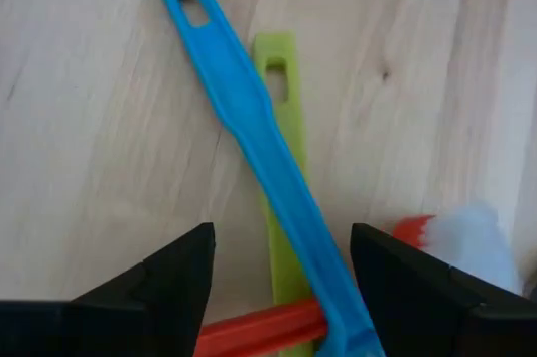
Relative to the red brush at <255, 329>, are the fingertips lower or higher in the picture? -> Higher.
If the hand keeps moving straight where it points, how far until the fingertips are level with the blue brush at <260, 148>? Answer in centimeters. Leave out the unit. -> 3.0
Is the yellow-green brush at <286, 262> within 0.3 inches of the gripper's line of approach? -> No.
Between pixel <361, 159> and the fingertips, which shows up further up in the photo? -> Pixel <361, 159>.
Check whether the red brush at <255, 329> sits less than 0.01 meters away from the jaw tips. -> No.
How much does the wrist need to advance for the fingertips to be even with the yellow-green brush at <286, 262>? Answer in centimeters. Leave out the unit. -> 1.3
